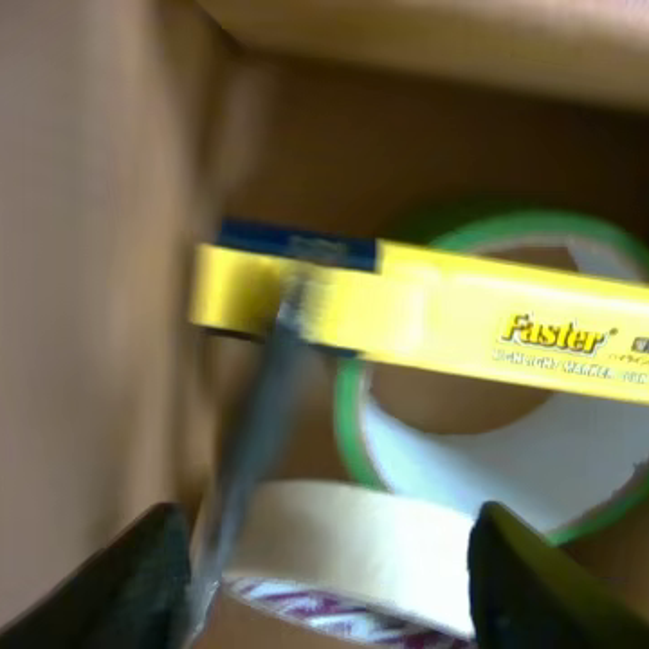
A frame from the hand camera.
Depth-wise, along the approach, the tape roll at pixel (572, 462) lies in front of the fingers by 2.2 in.
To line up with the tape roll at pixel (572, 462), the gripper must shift right.
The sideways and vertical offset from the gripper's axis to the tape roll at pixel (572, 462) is 2.5 in to the right and 1.2 in down.
